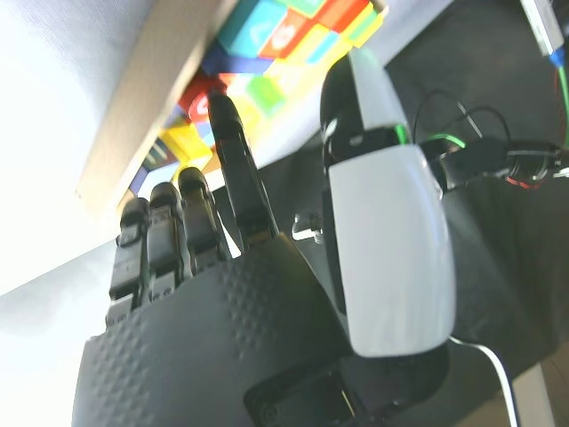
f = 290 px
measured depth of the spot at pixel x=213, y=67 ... 14 cm
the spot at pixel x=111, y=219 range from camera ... 20 cm
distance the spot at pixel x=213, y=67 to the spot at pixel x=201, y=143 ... 8 cm
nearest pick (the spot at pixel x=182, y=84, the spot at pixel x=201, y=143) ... the spot at pixel x=182, y=84
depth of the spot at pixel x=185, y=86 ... 15 cm
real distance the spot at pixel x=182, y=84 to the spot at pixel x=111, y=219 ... 11 cm
